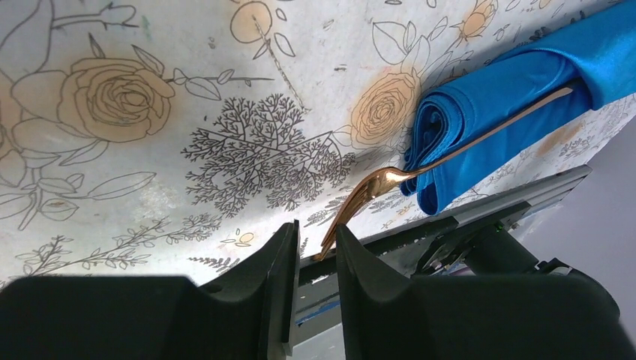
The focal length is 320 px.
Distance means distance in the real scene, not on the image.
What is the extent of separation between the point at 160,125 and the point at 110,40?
0.089 feet

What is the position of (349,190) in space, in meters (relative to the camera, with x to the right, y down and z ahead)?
(0.017, 0.004, 0.181)

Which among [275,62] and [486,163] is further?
[486,163]

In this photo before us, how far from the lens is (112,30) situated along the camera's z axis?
0.076m

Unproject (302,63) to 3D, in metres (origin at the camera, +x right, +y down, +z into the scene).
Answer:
(-0.006, -0.041, 0.109)

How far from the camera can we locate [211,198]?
0.427 ft

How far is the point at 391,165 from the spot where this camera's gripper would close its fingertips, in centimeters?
6.4

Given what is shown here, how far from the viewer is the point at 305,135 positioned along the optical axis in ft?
0.438

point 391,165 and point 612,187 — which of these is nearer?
point 391,165

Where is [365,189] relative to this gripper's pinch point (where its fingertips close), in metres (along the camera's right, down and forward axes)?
(0.027, -0.016, 0.023)

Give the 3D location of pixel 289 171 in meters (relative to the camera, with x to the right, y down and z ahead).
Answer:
(-0.014, -0.005, 0.144)

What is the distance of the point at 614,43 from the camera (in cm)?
17.9

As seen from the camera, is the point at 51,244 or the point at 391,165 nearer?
the point at 51,244

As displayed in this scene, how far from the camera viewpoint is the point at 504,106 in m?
0.158

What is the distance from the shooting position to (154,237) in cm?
12.8

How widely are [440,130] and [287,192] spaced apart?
7.9cm

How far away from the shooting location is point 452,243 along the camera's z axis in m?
0.342

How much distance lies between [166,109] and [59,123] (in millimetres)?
26

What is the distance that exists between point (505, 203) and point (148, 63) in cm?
40.4

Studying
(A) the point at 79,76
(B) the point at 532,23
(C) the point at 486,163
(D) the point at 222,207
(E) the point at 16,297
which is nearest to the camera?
(E) the point at 16,297

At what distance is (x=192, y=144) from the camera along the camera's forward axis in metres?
0.108

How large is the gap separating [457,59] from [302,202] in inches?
3.99

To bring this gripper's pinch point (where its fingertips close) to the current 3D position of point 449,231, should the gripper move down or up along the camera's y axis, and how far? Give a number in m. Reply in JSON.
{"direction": "down", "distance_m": 0.030}

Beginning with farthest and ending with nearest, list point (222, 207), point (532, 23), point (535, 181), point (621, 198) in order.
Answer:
1. point (621, 198)
2. point (535, 181)
3. point (532, 23)
4. point (222, 207)

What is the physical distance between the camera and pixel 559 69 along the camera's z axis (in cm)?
16.8

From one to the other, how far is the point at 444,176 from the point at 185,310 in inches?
7.04

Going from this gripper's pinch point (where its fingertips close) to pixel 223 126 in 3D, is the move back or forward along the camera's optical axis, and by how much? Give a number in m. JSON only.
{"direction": "back", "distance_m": 0.039}
